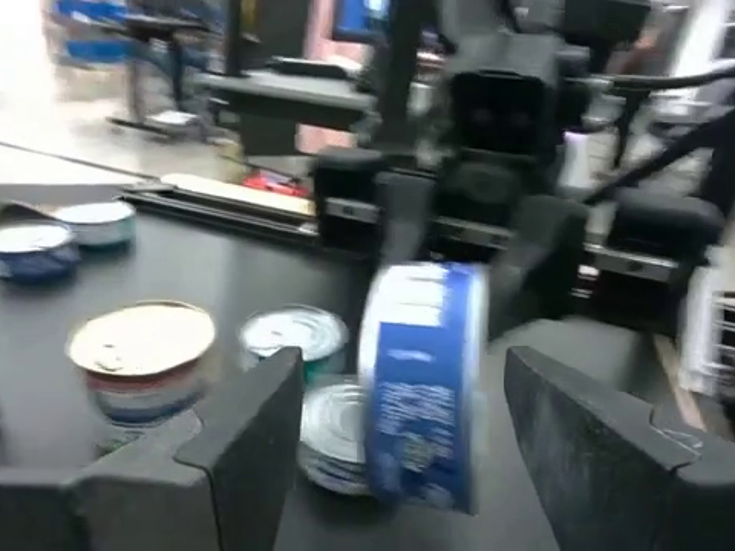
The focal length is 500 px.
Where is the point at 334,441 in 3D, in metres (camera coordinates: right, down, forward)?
(-0.021, 0.106, 0.314)

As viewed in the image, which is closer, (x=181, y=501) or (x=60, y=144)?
(x=181, y=501)

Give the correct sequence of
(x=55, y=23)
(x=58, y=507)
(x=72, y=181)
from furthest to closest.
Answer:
(x=55, y=23) → (x=72, y=181) → (x=58, y=507)

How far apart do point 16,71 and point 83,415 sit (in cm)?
657.4

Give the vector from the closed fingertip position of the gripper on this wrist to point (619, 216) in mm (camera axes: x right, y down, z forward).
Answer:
(98, -45, 101)

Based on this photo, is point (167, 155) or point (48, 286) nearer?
point (48, 286)

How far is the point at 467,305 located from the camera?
0.482 feet

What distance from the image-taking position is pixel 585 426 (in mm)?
76

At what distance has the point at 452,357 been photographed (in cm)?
13.8

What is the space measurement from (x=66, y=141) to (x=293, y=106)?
12.293ft

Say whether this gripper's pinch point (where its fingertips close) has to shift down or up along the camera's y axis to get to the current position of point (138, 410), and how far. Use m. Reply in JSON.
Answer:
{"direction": "down", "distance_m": 0.064}

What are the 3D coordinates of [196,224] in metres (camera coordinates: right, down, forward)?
(-0.236, -0.071, 0.682)

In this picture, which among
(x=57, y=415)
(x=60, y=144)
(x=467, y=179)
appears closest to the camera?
(x=467, y=179)

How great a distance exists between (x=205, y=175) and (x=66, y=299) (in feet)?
10.469

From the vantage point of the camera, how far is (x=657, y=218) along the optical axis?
0.664ft

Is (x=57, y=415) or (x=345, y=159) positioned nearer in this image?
(x=345, y=159)

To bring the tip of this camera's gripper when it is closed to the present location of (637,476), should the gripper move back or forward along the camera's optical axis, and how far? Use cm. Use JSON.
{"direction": "back", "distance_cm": 4.5}

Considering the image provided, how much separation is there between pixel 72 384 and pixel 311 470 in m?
0.209

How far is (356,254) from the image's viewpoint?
29.9 centimetres

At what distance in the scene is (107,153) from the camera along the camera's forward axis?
3698 mm

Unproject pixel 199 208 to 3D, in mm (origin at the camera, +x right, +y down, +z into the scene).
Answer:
(-236, -94, 694)

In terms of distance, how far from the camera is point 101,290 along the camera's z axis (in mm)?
508

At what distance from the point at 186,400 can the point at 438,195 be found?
20.7 centimetres

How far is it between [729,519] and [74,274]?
1.952 ft

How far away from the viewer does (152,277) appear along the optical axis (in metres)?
0.542

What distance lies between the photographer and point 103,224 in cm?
58.1

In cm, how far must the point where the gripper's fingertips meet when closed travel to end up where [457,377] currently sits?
3.2
